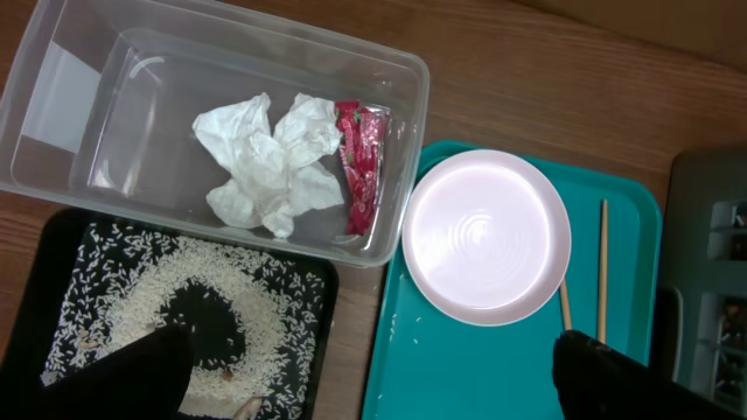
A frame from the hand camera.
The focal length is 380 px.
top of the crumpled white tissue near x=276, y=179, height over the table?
4.6 cm
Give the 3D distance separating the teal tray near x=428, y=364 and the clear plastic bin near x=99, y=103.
42.0 cm
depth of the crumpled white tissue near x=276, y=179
35.9 cm
